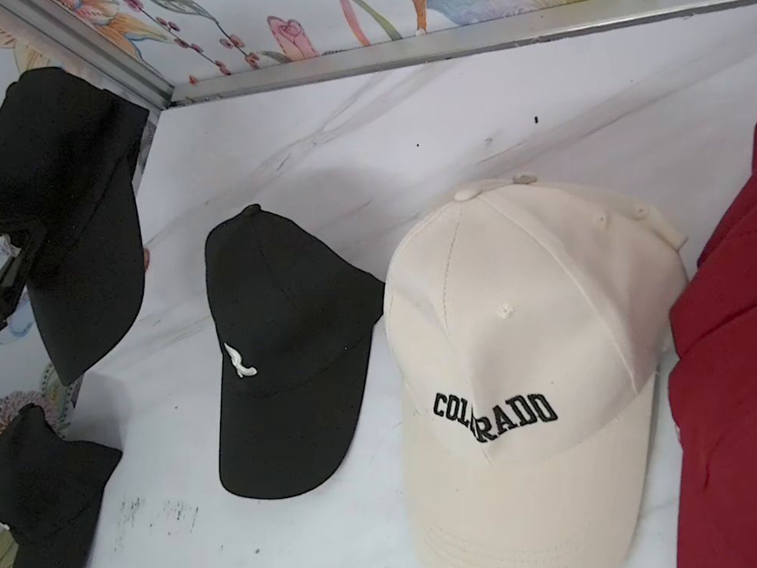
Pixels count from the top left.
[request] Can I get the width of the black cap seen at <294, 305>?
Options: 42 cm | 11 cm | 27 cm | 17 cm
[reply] 11 cm
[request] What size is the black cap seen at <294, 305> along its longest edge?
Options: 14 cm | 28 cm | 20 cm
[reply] 20 cm
